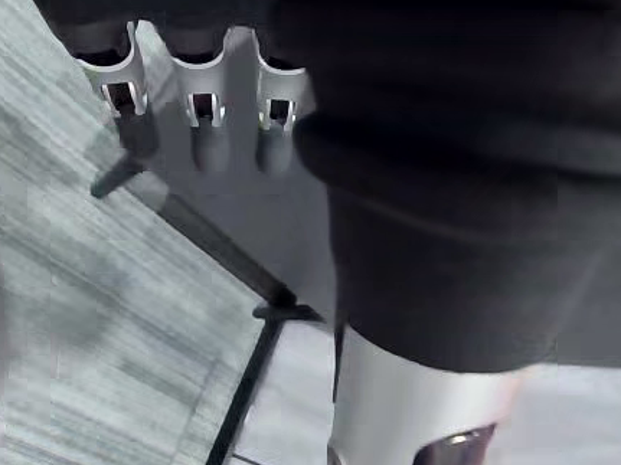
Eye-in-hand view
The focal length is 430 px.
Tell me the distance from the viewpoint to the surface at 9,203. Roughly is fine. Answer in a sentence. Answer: I'd estimate 24 inches.
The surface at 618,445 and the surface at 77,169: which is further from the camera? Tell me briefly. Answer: the surface at 77,169
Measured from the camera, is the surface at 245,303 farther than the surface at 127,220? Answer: yes
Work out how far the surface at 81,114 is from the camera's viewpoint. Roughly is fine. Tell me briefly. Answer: About 27 inches from the camera.
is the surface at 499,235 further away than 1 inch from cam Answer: yes
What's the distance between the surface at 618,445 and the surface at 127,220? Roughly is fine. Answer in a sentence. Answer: That's roughly 28 inches.
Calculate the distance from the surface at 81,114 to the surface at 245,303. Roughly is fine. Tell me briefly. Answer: Best guess: 18 inches.
